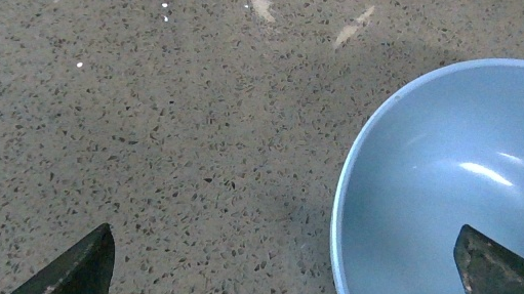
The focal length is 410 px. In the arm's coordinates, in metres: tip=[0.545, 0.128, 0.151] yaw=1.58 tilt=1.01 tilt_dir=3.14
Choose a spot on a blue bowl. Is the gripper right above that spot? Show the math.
Blue bowl: pixel (467, 147)
Where the gripper would land: (254, 289)
Error right in the picture: about 0.092 m
Error up in the picture: about 0.059 m
Picture right, in the arm's axes = (cos(yaw), sin(yaw)) = (cos(1.58), sin(1.58)) = (-0.009, 1.000)
Picture up, in the arm's axes = (-sin(yaw), cos(yaw)) = (-1.000, -0.009)
Move = error right * picture right + error up * picture up = 0.092 * (-0.009, 1.000) + 0.059 * (-1.000, -0.009) = (-0.060, 0.091) m
New position = tip + move = (0.545, 0.128) + (-0.060, 0.091) = (0.485, 0.219) m
Distance to move = sqrt((-0.060)^2 + 0.091^2) = 0.109 m
Lined up (within 0.02 m)? 0.109 >= 0.02, so no
